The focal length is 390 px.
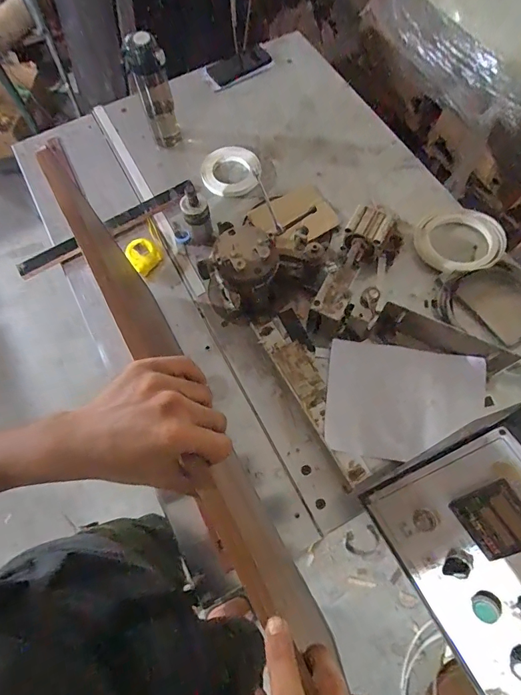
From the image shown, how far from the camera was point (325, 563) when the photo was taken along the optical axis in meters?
1.40

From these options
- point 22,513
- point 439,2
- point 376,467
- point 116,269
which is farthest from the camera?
point 22,513

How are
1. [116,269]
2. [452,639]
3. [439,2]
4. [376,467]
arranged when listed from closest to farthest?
[452,639], [376,467], [116,269], [439,2]

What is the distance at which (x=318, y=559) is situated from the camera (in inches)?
55.56

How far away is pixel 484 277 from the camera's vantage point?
0.80 m

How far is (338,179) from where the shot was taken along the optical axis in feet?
3.12

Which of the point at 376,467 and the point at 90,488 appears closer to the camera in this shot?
the point at 376,467

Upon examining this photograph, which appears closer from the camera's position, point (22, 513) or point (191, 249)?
point (191, 249)

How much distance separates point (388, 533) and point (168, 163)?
3.222ft

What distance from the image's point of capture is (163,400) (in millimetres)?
314

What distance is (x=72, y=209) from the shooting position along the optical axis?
60.2 centimetres

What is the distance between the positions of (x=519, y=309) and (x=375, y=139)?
54.3 cm

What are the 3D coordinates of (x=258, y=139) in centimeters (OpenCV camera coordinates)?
(-0.4, -54.2, 102.9)

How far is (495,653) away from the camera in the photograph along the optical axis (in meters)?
0.46

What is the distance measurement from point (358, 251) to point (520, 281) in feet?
1.09

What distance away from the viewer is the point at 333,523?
672 millimetres

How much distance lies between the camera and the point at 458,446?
1.561ft

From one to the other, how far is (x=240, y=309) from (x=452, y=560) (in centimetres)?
55.4

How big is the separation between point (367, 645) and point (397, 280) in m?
1.22

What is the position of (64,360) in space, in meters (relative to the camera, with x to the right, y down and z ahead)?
(-0.939, 0.062, 1.896)

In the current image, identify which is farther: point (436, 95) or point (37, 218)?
point (37, 218)

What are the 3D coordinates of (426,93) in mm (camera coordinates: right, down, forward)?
(686, -1053, 1637)

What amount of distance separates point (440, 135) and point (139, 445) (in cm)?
195.5
